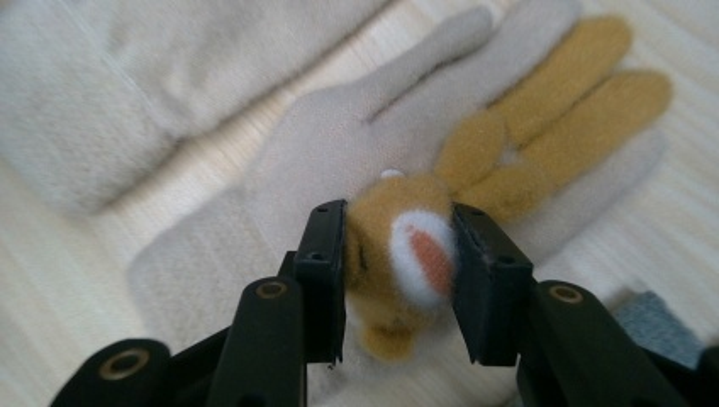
- Which object has the greater depth, pixel (x=621, y=95) or pixel (x=685, y=70)?
A) pixel (x=621, y=95) B) pixel (x=685, y=70)
- B
- Depth to pixel (x=545, y=262), please.
A) 7.8 centimeters B) 12.5 centimeters C) 19.9 centimeters
- B
- Say how far pixel (x=504, y=168) is from pixel (x=545, y=262).
A) 2.3 centimeters B) 4.8 centimeters
- B
- Depth estimate for pixel (x=504, y=168), please.
A) 4.9 centimeters B) 9.6 centimeters
- B
- How far away from the viewer does pixel (x=521, y=355) sit?
A) 6.7 centimeters B) 14.3 centimeters C) 3.2 centimeters
- A
- Tell me the distance from the viewpoint to pixel (x=221, y=251).
A) 13.3 centimeters B) 26.7 centimeters
- A
- distance camera pixel (x=490, y=185)
A) 9.4 centimeters B) 18.6 centimeters
- A
